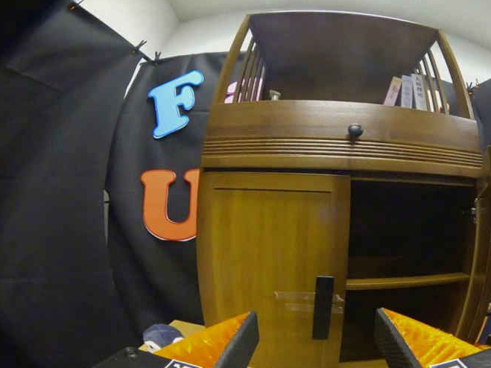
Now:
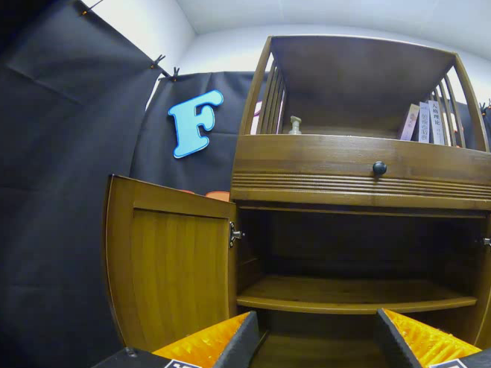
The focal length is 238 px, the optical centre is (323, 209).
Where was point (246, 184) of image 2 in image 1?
[217, 151]
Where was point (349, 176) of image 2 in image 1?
[324, 139]
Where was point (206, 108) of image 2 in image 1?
[186, 88]
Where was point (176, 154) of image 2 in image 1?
[156, 134]
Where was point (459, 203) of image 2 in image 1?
[443, 169]
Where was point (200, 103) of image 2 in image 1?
[180, 84]
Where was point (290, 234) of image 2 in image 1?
hidden
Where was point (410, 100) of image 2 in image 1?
[392, 73]
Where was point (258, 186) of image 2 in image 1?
[229, 152]
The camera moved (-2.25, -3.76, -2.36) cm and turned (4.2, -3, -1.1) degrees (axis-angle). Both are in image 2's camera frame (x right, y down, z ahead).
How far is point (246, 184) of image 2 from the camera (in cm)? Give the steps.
Same point in image 1: (217, 151)
Lens distortion: too large to triangulate
Depth by eye ~ 41.4 cm
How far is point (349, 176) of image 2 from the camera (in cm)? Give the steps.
Same point in image 1: (324, 139)
Lens distortion: too large to triangulate
Depth by eye ~ 41.8 cm
